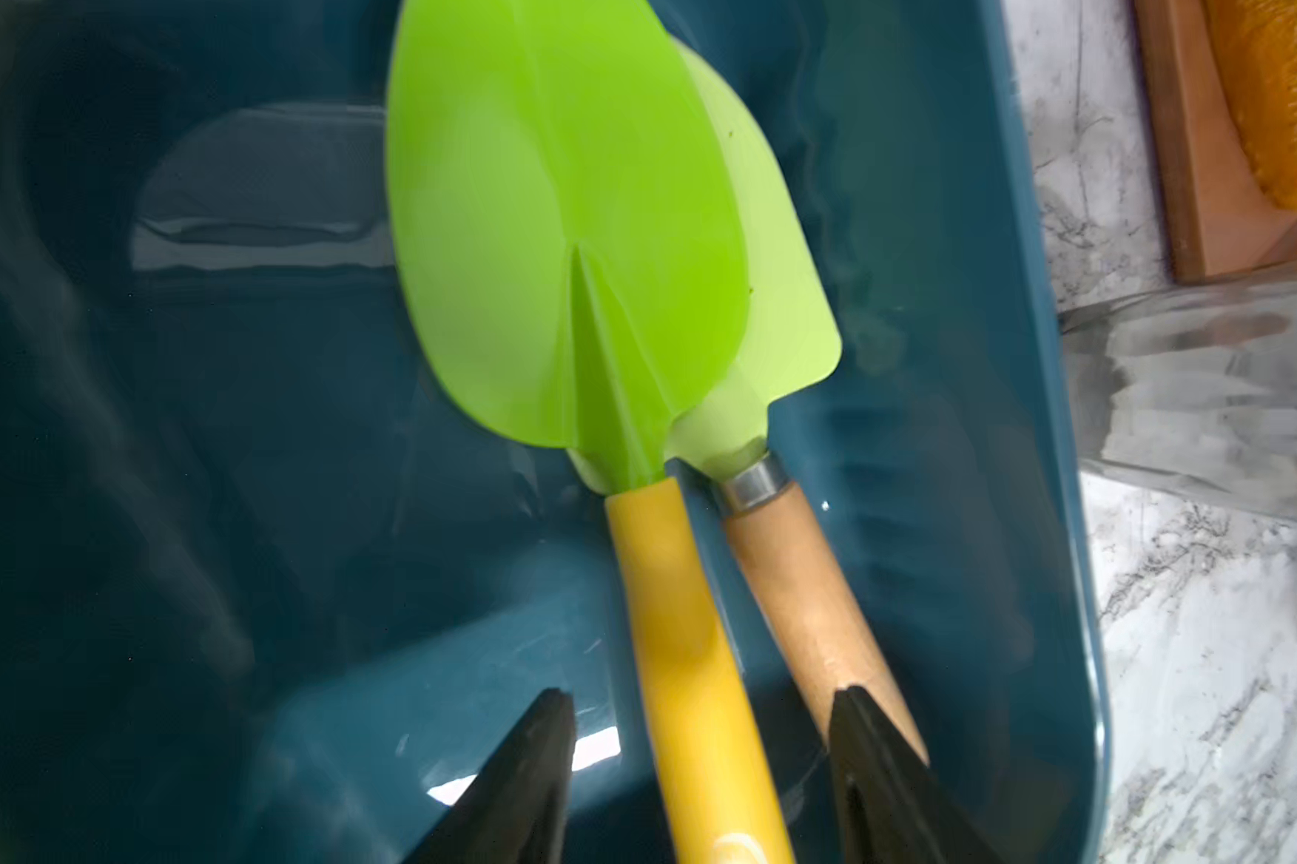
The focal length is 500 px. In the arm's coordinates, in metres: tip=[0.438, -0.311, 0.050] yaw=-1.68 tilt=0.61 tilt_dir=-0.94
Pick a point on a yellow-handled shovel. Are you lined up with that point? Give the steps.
Yellow-handled shovel: at (553, 230)
Where the gripper would land, going straight down: (694, 709)
Error right in the image ≈ -0.022 m
Error up in the image ≈ 0.084 m
Image right, in the arm's axes = (cos(yaw), sin(yaw)) = (cos(-1.68), sin(-1.68)) = (-0.109, -0.994)
Image up, in the arm's axes = (-sin(yaw), cos(yaw)) = (0.994, -0.109)
Move = error right × image right + error up × image up = -0.022 × (-0.109, -0.994) + 0.084 × (0.994, -0.109) = (0.086, 0.013) m
New position = tip + move = (0.438, -0.311) + (0.086, 0.013) = (0.524, -0.298) m
Length of the move = √(0.086² + 0.013²) = 0.087 m
Lined up (within 0.02 m)? 0.087 ≥ 0.02, so no
